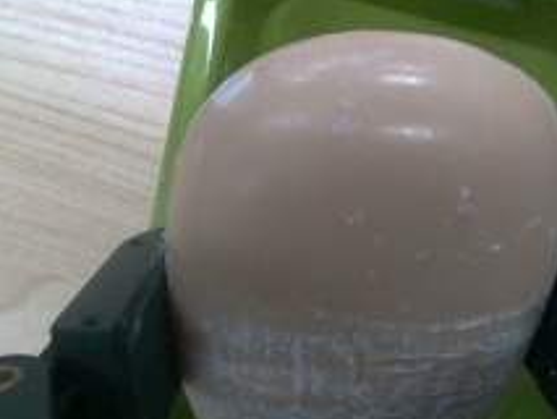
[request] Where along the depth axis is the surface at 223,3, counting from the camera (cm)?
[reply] 9.6 centimeters
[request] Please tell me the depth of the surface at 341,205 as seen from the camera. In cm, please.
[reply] 7.1 centimeters
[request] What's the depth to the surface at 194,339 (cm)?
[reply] 8.5 centimeters
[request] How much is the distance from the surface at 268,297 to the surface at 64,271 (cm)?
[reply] 8.7 centimeters
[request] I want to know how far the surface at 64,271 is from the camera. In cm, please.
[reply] 14.6 centimeters
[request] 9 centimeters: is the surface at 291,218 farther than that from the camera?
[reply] No
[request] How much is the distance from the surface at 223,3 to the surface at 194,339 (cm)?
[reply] 5.4 centimeters
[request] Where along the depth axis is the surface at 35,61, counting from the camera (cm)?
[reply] 14.3 centimeters
